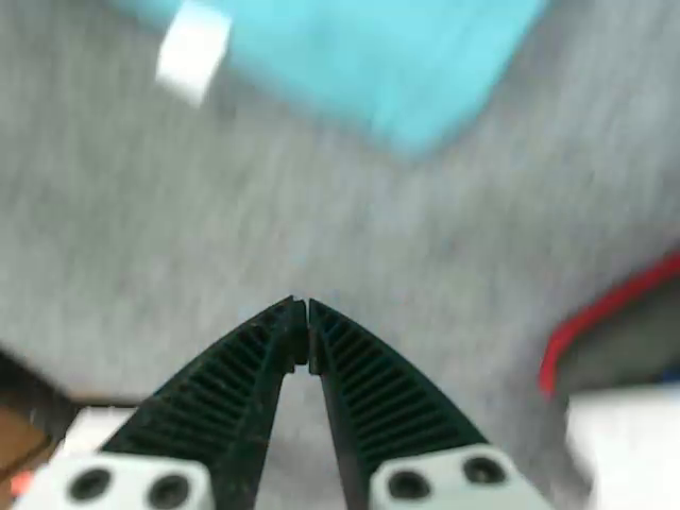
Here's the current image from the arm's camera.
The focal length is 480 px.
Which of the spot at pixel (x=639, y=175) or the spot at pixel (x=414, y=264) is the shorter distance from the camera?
The spot at pixel (x=639, y=175).
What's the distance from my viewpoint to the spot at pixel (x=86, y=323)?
8.9 inches.
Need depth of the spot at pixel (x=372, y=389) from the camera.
3.9 inches.
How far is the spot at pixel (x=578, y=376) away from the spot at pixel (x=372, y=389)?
3.9 inches.
